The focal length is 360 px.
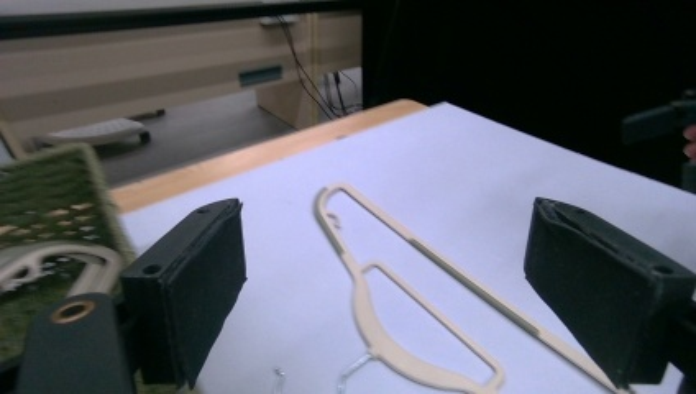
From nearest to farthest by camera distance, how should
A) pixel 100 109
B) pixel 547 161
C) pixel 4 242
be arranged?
pixel 4 242 → pixel 547 161 → pixel 100 109

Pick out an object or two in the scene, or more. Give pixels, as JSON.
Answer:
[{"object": "hanger", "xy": [386, 279]}]

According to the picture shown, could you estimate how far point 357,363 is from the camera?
0.276 m

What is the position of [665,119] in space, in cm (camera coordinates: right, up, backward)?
(28.4, 7.0, -31.6)

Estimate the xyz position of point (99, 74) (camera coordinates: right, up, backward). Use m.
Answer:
(-0.842, 0.415, -1.194)

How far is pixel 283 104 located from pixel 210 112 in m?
0.457

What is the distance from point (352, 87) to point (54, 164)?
2082mm

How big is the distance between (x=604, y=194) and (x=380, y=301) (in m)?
0.370

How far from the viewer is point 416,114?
0.679 metres

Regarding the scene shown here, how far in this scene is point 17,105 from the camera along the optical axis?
1.094m

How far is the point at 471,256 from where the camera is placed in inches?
14.83

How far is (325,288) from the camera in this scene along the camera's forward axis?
335mm

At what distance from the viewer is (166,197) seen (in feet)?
1.523

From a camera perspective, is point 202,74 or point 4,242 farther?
point 202,74

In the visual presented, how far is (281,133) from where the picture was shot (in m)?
1.903

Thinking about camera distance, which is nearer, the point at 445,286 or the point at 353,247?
the point at 445,286

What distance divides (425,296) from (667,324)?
0.277 m

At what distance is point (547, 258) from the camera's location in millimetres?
89
